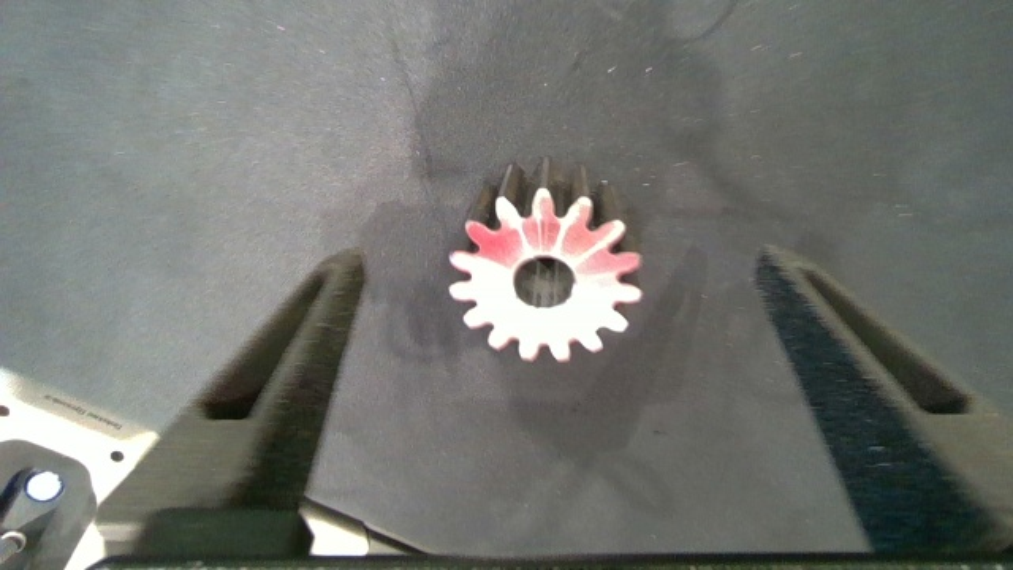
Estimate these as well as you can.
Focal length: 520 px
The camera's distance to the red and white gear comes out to 130 mm.
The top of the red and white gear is 30 mm above the table.
